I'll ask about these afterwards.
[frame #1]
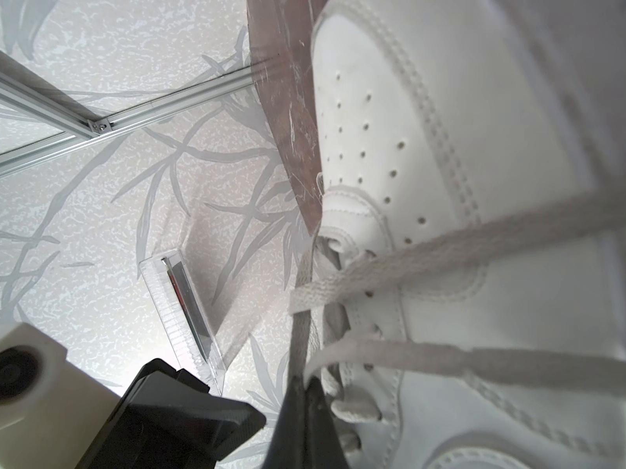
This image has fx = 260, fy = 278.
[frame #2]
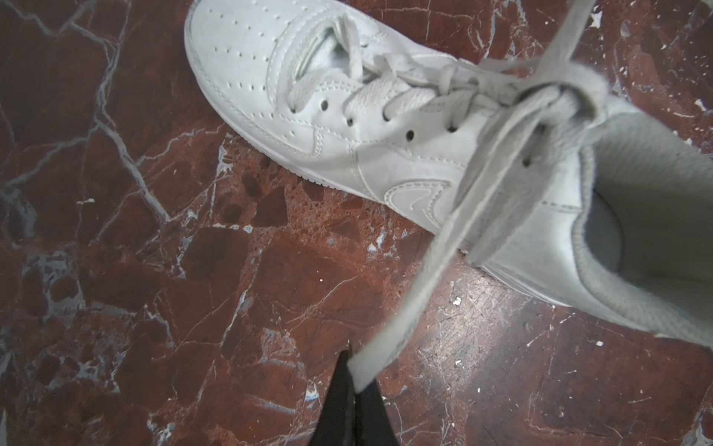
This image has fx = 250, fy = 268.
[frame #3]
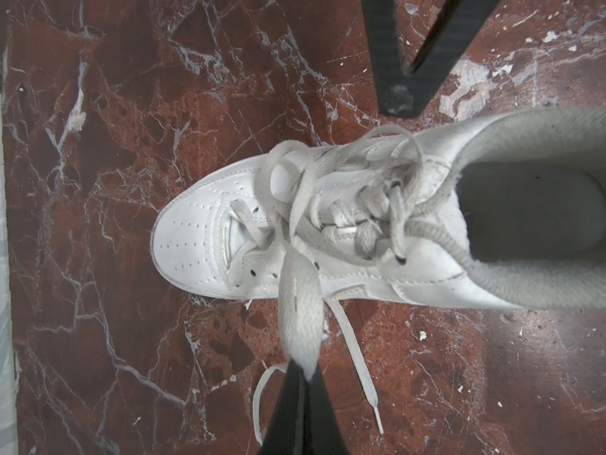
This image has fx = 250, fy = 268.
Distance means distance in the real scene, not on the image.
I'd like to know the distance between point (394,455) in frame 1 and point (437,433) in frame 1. About 17 mm
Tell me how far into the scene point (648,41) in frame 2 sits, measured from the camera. About 186 mm
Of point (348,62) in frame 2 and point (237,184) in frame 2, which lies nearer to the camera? Point (348,62) in frame 2
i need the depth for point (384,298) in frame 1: About 86 mm
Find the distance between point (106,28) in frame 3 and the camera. About 246 mm
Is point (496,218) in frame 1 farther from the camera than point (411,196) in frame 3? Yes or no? No
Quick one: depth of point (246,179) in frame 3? About 159 mm
